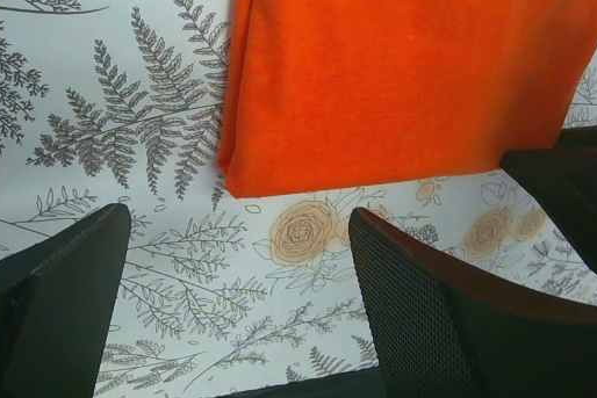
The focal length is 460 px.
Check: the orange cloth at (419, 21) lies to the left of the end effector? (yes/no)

No.

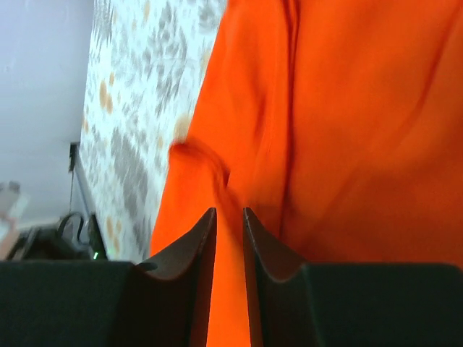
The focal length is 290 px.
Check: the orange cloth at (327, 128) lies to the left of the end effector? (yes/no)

No.

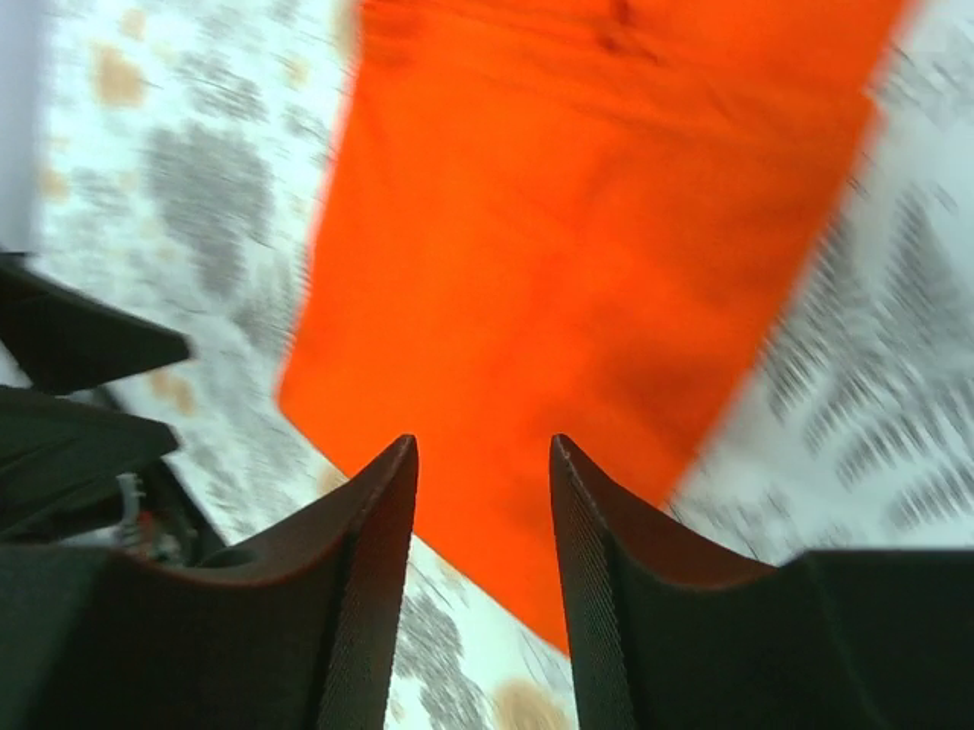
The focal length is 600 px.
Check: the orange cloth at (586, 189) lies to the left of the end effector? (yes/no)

No.

